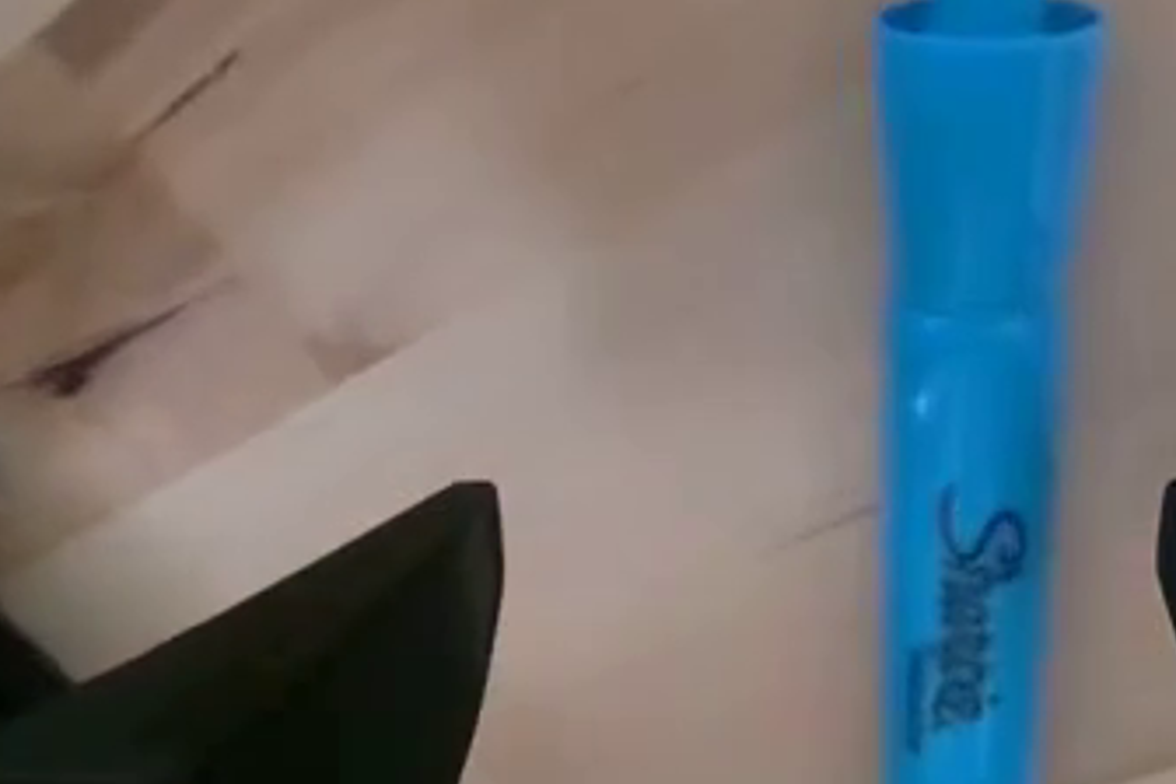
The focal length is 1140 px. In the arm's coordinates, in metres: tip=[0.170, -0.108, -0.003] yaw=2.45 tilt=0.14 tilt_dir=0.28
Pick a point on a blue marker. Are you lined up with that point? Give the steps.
Blue marker: pixel (985, 404)
Going straight down, the gripper lands at: (846, 438)
Gap right in the picture ~ 0.011 m
Gap up in the picture ~ 0.016 m
Picture right, in the arm's axes = (cos(yaw), sin(yaw)) = (cos(2.45), sin(2.45)) = (-0.770, 0.638)
Picture up, in the arm's axes = (-sin(yaw), cos(yaw)) = (-0.638, -0.770)
Move = gap right * picture right + gap up * picture up = 0.011 * (-0.770, 0.638) + 0.016 * (-0.638, -0.770) = (-0.019, -0.005) m
Goal = tip + move = (0.170, -0.108) + (-0.019, -0.005) = (0.151, -0.113) m
Distance to move = sqrt((-0.019)**2 + (-0.005)**2) = 0.01965 m
Lined up (within 0.02 m)? 0.01965 < 0.02, so yes
